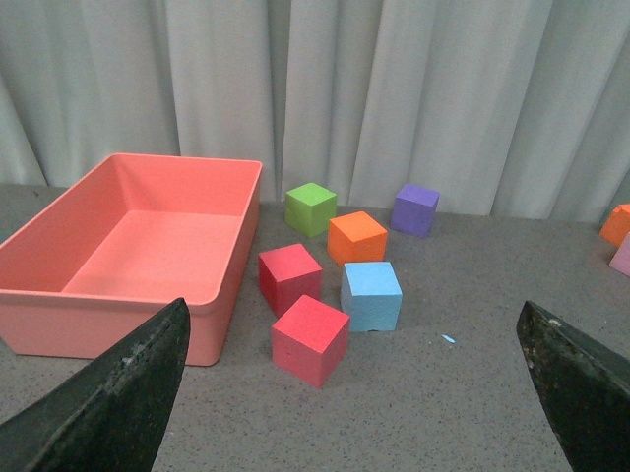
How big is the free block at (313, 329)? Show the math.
Physical size ≈ 7.9 cm
Edge pixels: (290, 372), (327, 306)
Size in pixels = √((327 − 290)² + (372 − 306)²) = 76 px
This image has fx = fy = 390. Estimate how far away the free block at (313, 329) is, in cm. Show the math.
Distance from the camera = focal length × physical size ÷ size in pixels = 390 × 7.9 ÷ 76 = 40.5 cm
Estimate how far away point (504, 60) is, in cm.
57.3
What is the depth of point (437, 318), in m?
0.502
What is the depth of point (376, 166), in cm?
67.7
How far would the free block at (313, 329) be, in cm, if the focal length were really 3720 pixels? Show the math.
Distance from the camera = focal length × physical size ÷ size in pixels = 3720 × 7.9 ÷ 76 = 386.7 cm
